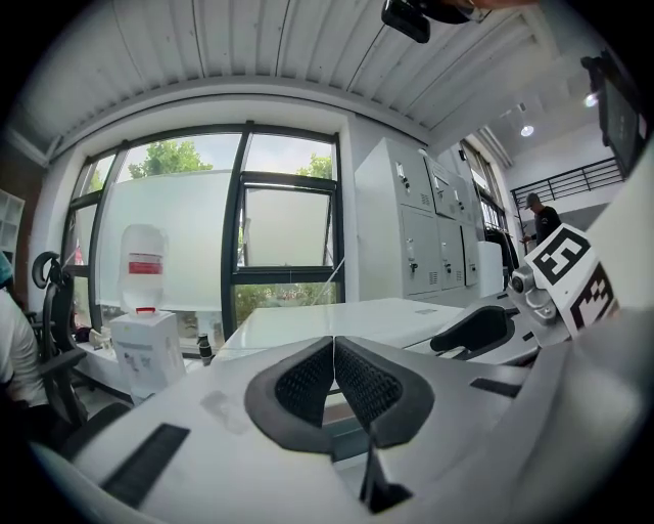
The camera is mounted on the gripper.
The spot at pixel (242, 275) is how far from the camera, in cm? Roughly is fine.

Its depth is about 105 centimeters.

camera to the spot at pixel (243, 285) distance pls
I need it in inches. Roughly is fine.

It's 44 inches away.

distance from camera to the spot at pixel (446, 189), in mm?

It's about 849 millimeters away.

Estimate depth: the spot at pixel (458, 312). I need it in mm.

It's about 232 millimeters away.

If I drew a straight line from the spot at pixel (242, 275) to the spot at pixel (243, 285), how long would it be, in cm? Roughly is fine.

Around 10 centimeters.

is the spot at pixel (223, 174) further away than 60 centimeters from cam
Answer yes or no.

yes

